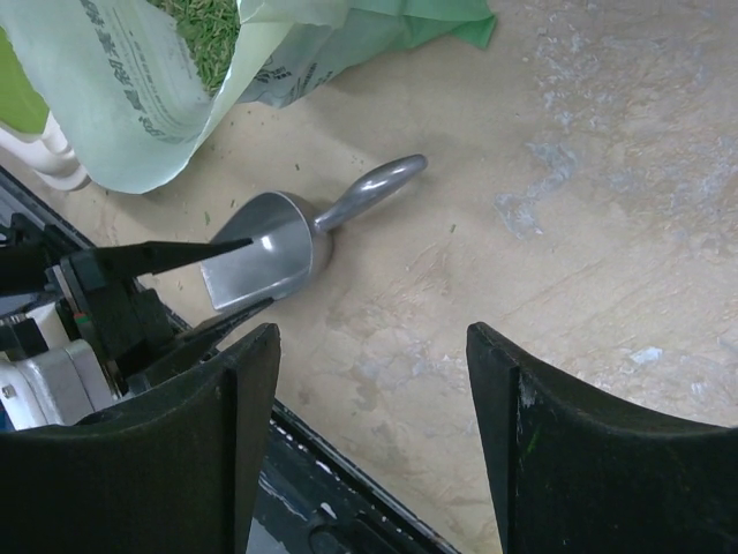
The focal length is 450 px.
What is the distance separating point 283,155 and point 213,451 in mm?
318

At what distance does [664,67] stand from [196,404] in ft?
0.895

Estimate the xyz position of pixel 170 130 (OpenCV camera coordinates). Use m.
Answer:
(-0.100, -0.074, 0.218)

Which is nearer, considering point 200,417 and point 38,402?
point 200,417

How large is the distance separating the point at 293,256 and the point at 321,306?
47mm

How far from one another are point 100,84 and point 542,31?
0.232m

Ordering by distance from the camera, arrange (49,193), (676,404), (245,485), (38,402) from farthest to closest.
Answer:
(49,193)
(676,404)
(38,402)
(245,485)

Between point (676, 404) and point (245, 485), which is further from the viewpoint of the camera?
point (676, 404)

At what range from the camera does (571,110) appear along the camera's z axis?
0.259 m

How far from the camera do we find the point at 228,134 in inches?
15.77

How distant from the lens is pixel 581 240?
267 mm

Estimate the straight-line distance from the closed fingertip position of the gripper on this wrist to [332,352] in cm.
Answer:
23.5

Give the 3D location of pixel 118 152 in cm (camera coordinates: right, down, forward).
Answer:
(-9.8, -4.9, 16.9)

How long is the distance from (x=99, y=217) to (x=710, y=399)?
0.601 meters

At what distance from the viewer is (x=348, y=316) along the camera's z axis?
36.4cm

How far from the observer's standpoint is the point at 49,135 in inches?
14.59

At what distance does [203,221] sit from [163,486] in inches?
15.76

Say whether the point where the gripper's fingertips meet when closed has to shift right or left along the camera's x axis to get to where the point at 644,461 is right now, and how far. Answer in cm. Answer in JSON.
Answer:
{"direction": "right", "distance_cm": 3.2}

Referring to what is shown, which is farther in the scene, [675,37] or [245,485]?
[675,37]

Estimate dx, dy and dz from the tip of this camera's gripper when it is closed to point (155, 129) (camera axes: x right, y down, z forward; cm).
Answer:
(-10.2, -8.7, 5.9)

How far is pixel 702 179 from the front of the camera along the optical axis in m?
0.233

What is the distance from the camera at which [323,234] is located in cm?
33.0

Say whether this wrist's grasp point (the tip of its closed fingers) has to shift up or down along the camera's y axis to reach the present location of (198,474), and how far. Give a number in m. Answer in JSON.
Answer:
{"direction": "down", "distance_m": 0.019}

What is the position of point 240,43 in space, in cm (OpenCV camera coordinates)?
(-4.3, -7.6, 14.2)

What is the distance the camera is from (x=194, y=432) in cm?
8.1

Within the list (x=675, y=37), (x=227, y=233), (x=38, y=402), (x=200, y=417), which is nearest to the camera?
(x=200, y=417)

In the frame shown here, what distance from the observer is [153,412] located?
3.06 inches
